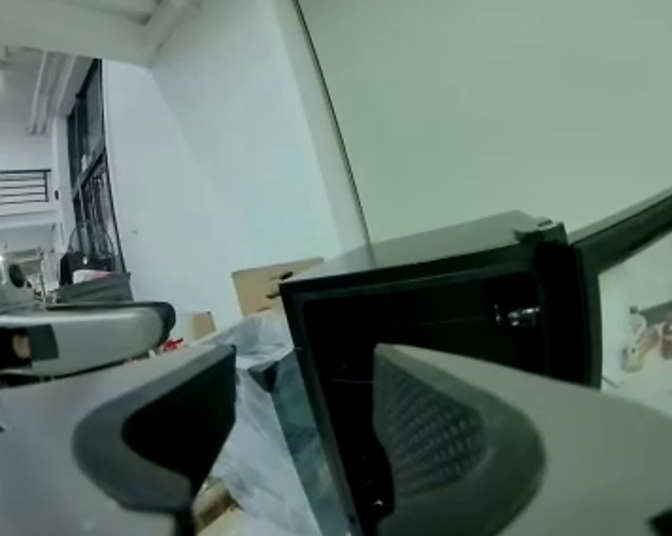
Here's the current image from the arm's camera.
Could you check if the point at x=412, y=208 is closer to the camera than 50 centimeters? no
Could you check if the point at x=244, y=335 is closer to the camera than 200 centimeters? yes
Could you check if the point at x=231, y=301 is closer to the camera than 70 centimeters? no
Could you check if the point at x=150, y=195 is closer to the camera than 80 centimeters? no
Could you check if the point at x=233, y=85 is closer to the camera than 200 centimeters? yes
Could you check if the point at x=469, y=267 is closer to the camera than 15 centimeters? no
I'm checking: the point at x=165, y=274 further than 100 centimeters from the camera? yes
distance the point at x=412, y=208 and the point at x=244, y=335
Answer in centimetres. 87.6
